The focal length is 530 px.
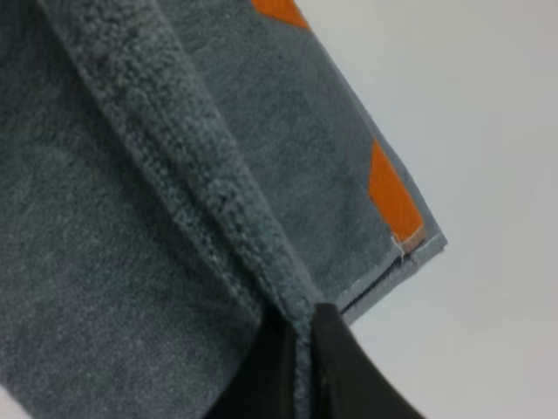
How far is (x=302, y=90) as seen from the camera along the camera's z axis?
0.745ft

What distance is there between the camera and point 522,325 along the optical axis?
0.276m

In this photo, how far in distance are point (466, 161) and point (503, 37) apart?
7.6cm

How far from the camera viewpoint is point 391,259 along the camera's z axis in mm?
241

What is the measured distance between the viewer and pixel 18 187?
0.173m

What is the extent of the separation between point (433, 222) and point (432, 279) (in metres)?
0.029

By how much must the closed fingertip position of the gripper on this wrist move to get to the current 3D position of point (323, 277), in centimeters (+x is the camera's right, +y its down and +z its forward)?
(1.5, -0.2, 9.9)

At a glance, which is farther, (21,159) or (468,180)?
(468,180)

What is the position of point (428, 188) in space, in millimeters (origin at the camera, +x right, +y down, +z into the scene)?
(74, -11, 268)

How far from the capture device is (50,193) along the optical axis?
174mm

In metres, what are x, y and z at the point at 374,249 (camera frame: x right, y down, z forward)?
(0.041, 0.017, 0.234)

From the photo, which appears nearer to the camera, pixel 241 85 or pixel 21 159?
pixel 21 159

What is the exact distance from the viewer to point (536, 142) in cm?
29.3

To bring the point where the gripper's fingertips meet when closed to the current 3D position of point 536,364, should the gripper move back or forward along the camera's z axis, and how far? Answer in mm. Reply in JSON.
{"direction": "back", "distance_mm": 30}

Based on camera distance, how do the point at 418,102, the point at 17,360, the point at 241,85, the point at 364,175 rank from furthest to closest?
1. the point at 418,102
2. the point at 364,175
3. the point at 241,85
4. the point at 17,360

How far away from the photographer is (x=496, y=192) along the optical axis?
28.1cm

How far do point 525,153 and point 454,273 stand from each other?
81 millimetres

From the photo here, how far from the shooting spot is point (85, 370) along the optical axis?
88 mm

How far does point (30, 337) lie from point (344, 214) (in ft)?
0.411

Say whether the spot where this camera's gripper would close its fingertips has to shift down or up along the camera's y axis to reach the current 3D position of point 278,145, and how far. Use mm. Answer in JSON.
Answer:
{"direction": "up", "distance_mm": 56}

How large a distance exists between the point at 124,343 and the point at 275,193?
0.124 metres

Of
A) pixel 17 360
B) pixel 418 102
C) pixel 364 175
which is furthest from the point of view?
pixel 418 102

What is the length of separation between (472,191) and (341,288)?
0.099 metres

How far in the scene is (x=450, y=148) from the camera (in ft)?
0.902

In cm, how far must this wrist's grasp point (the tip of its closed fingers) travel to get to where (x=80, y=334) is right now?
8.5

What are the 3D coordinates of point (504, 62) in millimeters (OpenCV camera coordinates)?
(122, -80, 292)

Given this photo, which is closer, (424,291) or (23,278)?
(23,278)
